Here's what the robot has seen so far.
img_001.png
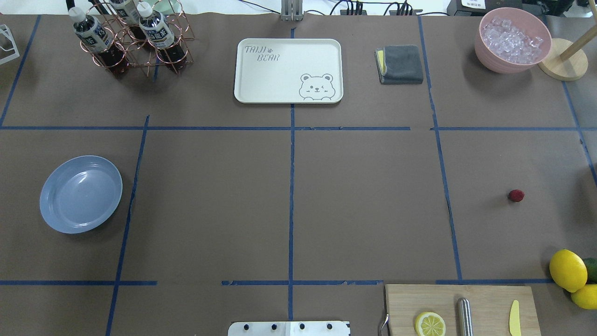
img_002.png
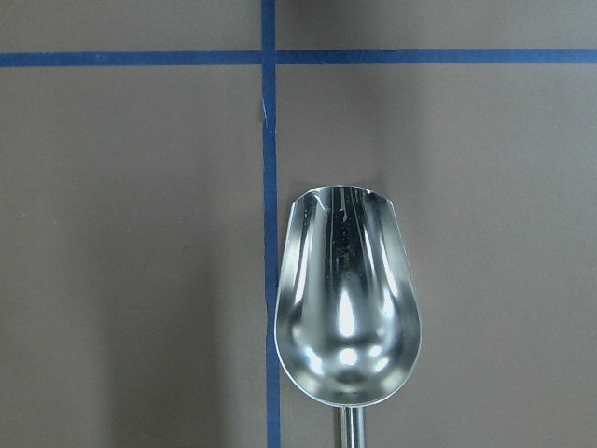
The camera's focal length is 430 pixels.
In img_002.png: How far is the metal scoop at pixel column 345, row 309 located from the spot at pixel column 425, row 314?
Somewhere around 2.7 inches.
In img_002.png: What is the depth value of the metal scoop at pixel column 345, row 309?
Roughly 11.9 inches from the viewpoint.
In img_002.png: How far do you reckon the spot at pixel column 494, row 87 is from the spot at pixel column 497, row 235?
I'd say 4.3 inches.
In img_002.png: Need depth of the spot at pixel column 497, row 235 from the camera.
Approximately 12.8 inches.
